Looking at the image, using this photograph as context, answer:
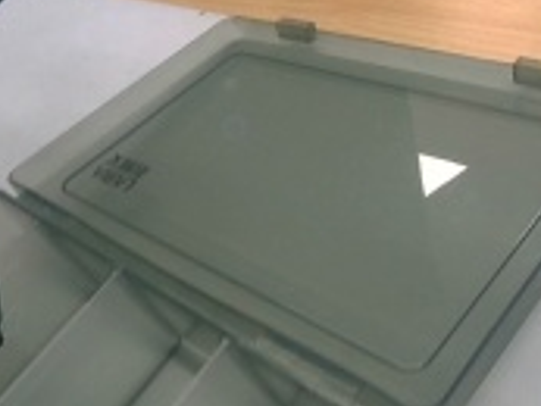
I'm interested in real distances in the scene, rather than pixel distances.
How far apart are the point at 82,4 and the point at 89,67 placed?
77 millimetres

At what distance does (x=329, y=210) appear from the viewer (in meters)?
0.236

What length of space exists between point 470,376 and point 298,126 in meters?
0.140

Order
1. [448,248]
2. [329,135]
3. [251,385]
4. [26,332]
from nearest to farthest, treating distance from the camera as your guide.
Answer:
[251,385]
[448,248]
[26,332]
[329,135]

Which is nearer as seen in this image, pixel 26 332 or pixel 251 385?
pixel 251 385

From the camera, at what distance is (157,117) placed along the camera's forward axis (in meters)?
0.296

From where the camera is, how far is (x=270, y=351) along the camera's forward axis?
0.173 meters

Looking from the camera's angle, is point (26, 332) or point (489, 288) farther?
point (26, 332)

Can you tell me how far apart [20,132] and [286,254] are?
0.203 m

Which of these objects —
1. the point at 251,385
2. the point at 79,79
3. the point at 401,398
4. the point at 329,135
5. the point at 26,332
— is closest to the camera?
the point at 401,398

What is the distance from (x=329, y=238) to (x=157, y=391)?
74 millimetres

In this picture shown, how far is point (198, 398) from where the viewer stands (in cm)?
16.6

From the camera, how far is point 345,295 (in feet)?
0.652

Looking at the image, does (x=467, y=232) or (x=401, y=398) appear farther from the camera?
(x=467, y=232)

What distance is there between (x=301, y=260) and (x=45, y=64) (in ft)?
0.833

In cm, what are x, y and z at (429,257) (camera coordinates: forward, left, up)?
(20.7, -4.9, -1.7)

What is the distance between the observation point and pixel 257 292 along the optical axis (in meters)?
0.204

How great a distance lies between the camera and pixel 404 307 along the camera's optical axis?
0.190m

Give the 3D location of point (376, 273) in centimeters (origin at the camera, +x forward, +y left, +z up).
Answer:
(20.6, -3.2, -2.1)

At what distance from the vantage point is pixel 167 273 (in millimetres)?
207

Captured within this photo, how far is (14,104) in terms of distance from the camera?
383mm

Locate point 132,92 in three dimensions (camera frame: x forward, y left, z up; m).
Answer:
(0.311, 0.062, 0.051)

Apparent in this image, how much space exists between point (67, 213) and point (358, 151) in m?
0.108
